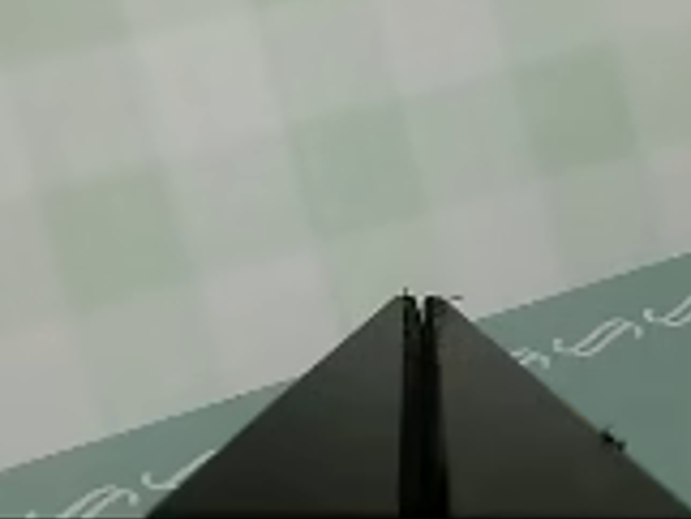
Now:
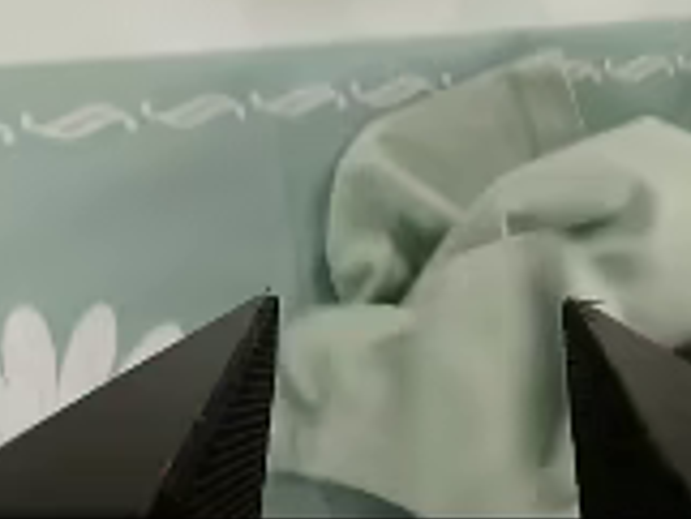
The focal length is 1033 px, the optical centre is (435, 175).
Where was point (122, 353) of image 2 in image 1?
out of view
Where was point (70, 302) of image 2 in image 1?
out of view
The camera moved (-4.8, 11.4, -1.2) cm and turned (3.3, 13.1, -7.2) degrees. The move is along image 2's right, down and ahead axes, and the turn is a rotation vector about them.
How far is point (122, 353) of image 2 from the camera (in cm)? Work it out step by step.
In image 1: out of view, so can't triangulate
Depth by eye ≈ 30.7 cm
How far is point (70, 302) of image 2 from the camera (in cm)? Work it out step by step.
In image 1: out of view, so can't triangulate
Depth by eye ≈ 30.1 cm
